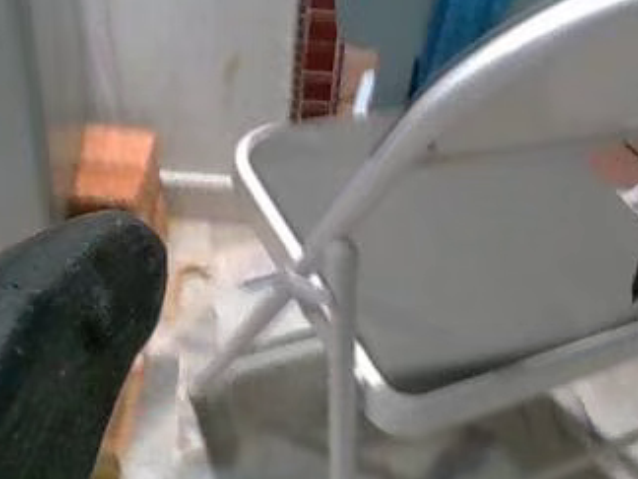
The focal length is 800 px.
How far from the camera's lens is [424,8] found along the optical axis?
2.840ft

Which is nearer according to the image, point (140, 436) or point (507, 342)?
point (507, 342)

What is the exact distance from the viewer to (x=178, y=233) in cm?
130.6

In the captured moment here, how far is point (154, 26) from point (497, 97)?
845mm

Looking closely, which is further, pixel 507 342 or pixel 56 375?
pixel 507 342

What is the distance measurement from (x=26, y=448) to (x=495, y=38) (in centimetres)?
34.9

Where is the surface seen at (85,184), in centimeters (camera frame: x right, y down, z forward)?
(-30.8, -7.3, 105.7)

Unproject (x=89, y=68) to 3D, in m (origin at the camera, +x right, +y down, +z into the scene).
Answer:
(-0.332, -0.248, 1.152)

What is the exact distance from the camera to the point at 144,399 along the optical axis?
104.0 cm

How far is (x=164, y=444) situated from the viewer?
989 millimetres

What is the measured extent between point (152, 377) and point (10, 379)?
3.393 feet

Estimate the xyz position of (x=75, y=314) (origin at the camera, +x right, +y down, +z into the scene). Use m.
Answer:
(-0.024, 0.007, 0.079)

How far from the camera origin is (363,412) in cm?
59.9

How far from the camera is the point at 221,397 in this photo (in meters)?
1.051

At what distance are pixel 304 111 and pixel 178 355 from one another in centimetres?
40.5

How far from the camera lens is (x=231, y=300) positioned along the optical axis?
47.02 inches

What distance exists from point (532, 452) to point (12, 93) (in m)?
0.739

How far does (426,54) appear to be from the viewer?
89.4 centimetres

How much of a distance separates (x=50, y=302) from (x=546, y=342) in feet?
1.942

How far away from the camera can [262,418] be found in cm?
102.6

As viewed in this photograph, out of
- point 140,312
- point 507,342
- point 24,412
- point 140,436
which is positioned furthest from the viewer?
point 140,436

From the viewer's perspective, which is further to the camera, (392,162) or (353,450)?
(353,450)

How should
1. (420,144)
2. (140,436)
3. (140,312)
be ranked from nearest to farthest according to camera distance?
(140,312) < (420,144) < (140,436)
